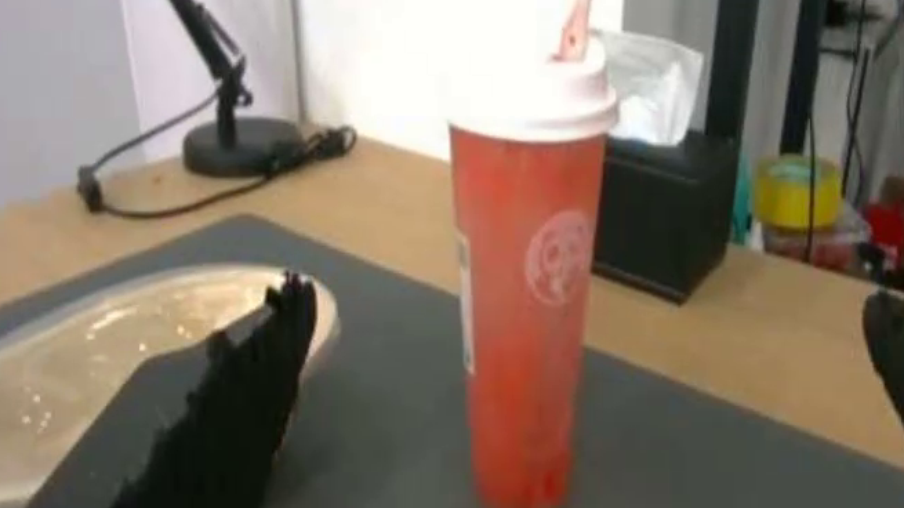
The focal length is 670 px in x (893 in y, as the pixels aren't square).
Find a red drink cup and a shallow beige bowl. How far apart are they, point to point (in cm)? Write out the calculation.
Red drink cup: pixel (527, 296), depth ≈ 32.9 cm
Shallow beige bowl: pixel (55, 369), depth ≈ 37.5 cm
Difference in the image plane ≈ 26.7 cm
Depth difference = 37.5 − 32.9 = 4.6 cm
Total distance = √(difference in the image plane² + depth difference²) = √(26.7² + 4.6²) = 27.1 cm
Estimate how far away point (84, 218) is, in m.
0.699
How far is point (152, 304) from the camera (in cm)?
41.5
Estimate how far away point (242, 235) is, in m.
0.674
